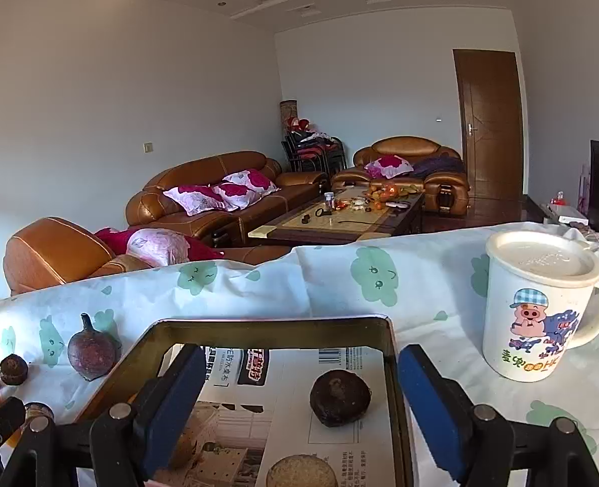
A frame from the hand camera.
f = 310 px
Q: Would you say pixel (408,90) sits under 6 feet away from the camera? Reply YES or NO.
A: NO
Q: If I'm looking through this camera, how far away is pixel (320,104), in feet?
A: around 14.0 feet
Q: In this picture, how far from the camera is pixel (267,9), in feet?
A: around 10.5 feet
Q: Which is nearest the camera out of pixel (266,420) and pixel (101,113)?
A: pixel (266,420)
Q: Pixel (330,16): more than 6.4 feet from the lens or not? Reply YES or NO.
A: YES
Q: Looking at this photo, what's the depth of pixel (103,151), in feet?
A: around 7.1 feet
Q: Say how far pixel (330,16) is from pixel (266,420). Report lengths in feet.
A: around 16.0 feet
